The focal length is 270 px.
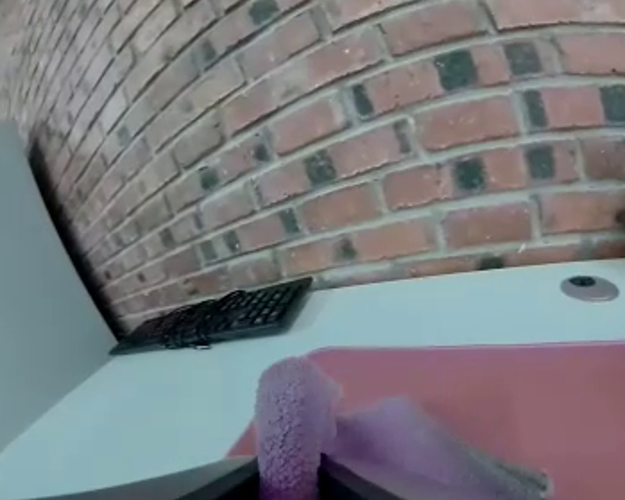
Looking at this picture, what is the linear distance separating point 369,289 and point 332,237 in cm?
9.2

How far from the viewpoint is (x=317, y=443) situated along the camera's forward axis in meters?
0.08

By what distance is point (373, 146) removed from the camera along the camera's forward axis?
1.099ft

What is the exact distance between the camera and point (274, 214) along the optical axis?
16.40 inches

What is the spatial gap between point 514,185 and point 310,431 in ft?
1.11

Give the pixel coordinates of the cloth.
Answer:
(437, 456)

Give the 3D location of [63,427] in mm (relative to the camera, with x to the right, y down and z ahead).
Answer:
(-358, 229, 238)

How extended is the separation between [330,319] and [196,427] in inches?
7.28

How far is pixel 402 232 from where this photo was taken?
35.3cm

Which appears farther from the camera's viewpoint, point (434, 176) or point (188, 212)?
point (188, 212)

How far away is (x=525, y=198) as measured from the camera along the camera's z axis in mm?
281

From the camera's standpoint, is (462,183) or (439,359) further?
(462,183)

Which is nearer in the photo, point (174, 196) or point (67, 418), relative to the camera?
point (67, 418)

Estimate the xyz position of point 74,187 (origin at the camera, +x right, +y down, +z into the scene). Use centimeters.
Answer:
(-65.0, -21.4, 61.8)

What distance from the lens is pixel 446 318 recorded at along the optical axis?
0.774ft

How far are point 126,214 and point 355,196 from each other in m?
0.52

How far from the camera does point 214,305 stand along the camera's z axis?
1.400ft

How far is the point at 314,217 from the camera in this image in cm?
39.5
